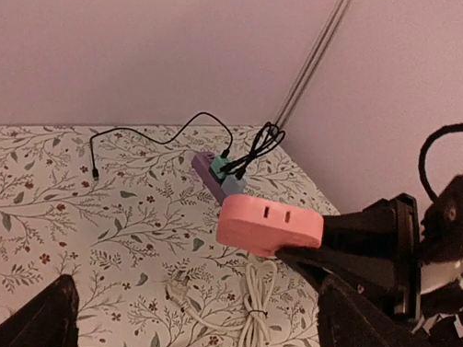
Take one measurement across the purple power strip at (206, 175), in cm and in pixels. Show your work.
True size ≈ 10.7 cm
Endpoints: (200, 151), (213, 196)
Size in pixels = √((213 − 200)² + (196 − 151)²) = 47 px
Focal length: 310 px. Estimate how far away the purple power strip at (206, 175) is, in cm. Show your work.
Distance from the camera = focal length × true size ÷ size in pixels = 310 × 10.7 ÷ 47 = 70.6 cm
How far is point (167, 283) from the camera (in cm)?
45.3
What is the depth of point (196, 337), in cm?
39.2
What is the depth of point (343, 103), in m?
0.84
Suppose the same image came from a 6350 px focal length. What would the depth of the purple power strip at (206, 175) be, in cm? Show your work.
Distance from the camera = focal length × true size ÷ size in pixels = 6350 × 10.7 ÷ 47 = 1445.6 cm
